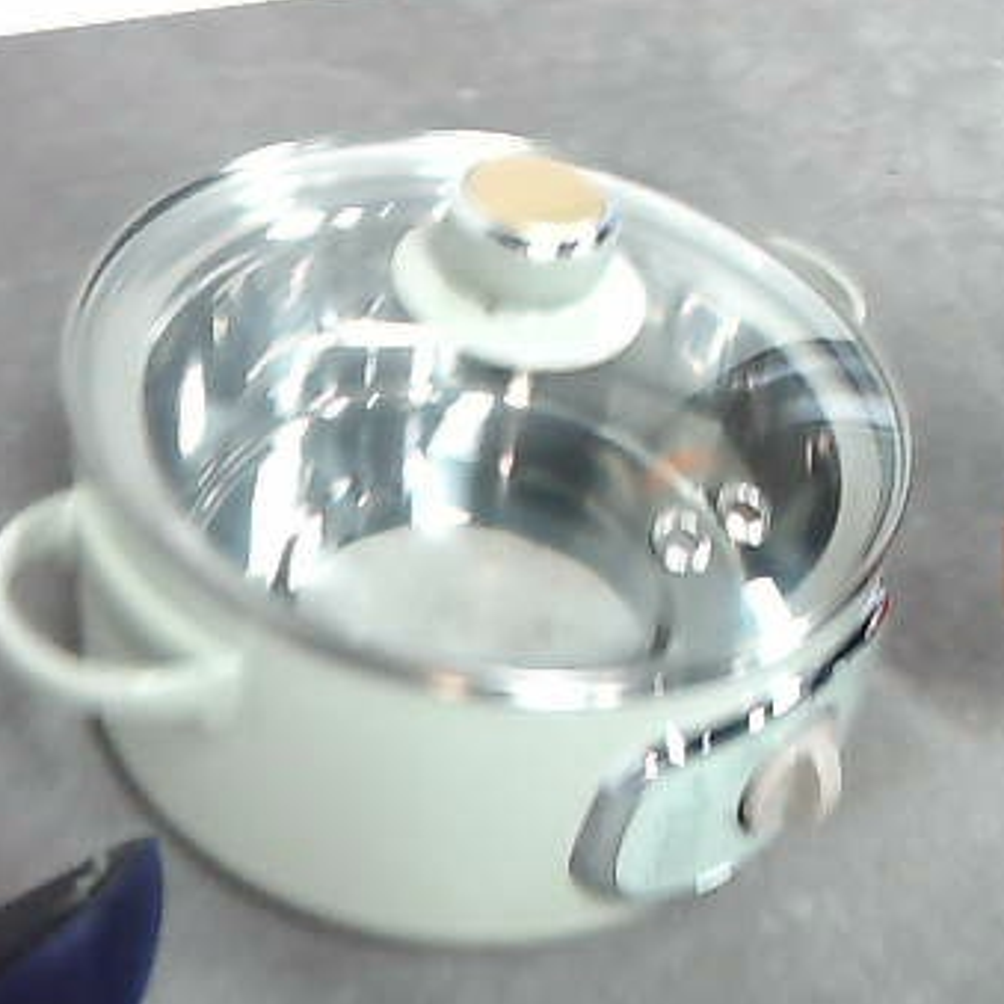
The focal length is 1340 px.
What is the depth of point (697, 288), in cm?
47.0
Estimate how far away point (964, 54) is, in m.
0.94
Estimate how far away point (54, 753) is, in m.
0.44
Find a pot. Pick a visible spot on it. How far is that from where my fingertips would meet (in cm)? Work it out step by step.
Where the fingertips would meet: pixel (619, 874), depth ≈ 13.3 cm
Pot: pixel (395, 750), depth ≈ 32.2 cm
Forward = object depth - fingertip depth = 32.2 - 13.3 = 18.9 cm
Right of the fingertips ≈ -5.4 cm
Down from the fingertips ≈ 0.9 cm
Distance = √(forward² + right² + down²) = √(18.9² + (-5.4)² + 0.9²) = 19.7 cm
